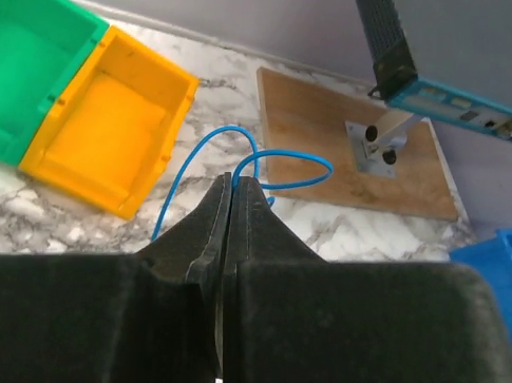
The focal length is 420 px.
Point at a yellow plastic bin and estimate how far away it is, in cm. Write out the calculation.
Position in the image: (101, 145)
Edge pixels: (73, 193), (160, 55)
Size in the image = √((160 - 73)² + (193 - 55)²) = 163 px
True size ≈ 18.3 cm
Depth = focal length · true size / size in the image = 420 · 18.3 / 163 = 47.2 cm
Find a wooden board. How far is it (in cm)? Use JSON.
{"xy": [306, 114], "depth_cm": 68.9}
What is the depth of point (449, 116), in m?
0.400
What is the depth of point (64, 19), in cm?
46.6
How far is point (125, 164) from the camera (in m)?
0.483
